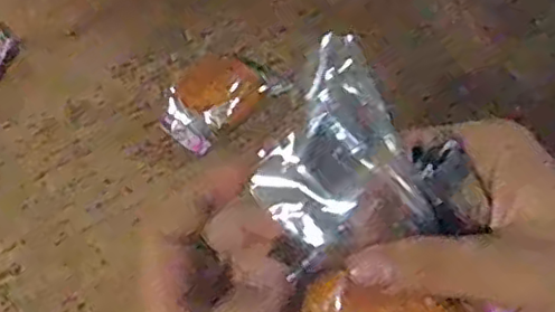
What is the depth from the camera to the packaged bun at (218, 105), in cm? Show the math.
Edge pixels: (170, 139), (266, 67)
Actual size across the line of sight ≈ 11.0 cm
Size in the image = √((266 − 170)² + (139 − 67)²) = 120 px
Focal length ≈ 700 px
Distance = focal length × actual size ÷ size in the image = 700 × 11.0 ÷ 120 = 64.2 cm
